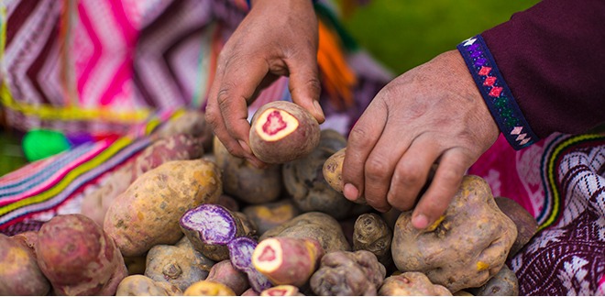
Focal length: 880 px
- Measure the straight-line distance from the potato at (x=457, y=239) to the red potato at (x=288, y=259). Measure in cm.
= 12.0
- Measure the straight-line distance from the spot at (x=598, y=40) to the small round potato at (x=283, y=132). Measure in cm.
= 22.6
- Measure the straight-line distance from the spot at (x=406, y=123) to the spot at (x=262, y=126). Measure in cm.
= 10.0
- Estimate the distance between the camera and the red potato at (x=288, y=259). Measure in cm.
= 56.4
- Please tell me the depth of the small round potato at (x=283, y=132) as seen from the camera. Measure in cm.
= 61.5
